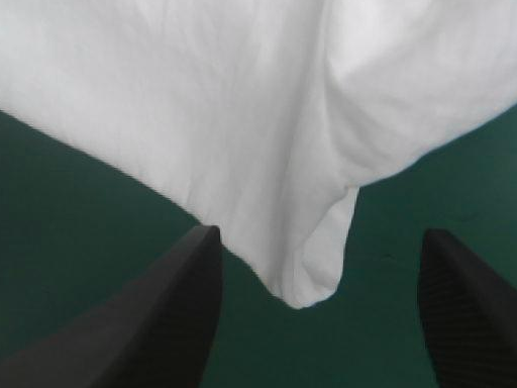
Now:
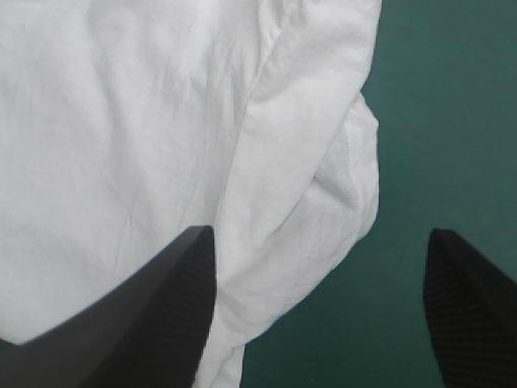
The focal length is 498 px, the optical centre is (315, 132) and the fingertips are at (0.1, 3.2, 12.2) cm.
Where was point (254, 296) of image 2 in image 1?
[398, 107]
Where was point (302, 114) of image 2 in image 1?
out of view
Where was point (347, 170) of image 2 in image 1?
out of view
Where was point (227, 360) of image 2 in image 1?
[337, 201]
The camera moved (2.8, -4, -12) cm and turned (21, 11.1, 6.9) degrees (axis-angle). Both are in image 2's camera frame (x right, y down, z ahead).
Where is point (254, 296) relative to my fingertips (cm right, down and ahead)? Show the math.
In image 1: (398, 107)
Lens distortion: small
With the camera's turn undone = (398, 107) rotated by (-21, -11.1, -6.9) degrees = (309, 290)
Disparity in x = 309 - 254 = 55 px
Pixels from centre = 309 - 315 = -6 px
Depth = (focal length · move right - pixels from centre · move ahead) / disparity = (498 · 2.8 - (-6) · (-12)) / 55 = (1394.4 - 72) / 55 = 1322.4 / 55 = 24.0 cm
Right of the camera = (x - centre x) · depth / focal length = (254 - 315) · 24.0 / 498 = -2.9 cm
Down from the camera = (y - centre y) · depth / focal length = (296 - 132) · 24.0 / 498 = 7.9 cm
From the fingertips = (right, down, depth) - fingertips = (-2.9, 7.9, 24.0) - (0.1, 3.2, 12.2) = (-3.0, 4.7, 11.8) cm
If I closed now, would that point be between the fingertips? no
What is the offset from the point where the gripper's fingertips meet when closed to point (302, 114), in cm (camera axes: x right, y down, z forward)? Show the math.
In image 1: out of view, so can't triangulate
Estimated depth ≈ 25.2 cm
Right of the camera = (x - centre x) · depth / focal length = (302 - 315) · 25.2 / 498 = -0.7 cm
Down from the camera = (y - centre y) · depth / focal length = (114 - 132) · 25.2 / 498 = -0.9 cm
From the fingertips = (right, down, depth) - fingertips = (-0.7, -0.9, 25.2) - (0.1, 3.2, 12.2) = (-0.8, -4.1, 13.0) cm
If I closed now, would that point be between the fingertips? no
